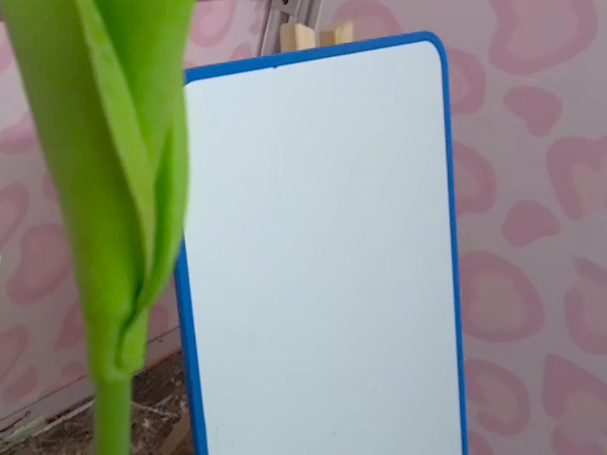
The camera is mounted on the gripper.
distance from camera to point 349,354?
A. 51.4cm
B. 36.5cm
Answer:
B
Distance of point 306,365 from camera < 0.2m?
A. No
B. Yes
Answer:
A
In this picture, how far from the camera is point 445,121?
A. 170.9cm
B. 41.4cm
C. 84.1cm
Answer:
B
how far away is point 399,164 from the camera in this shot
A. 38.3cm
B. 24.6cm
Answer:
A
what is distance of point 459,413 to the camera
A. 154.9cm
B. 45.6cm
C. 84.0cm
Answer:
B
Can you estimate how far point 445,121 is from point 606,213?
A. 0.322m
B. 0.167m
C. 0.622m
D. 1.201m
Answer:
B
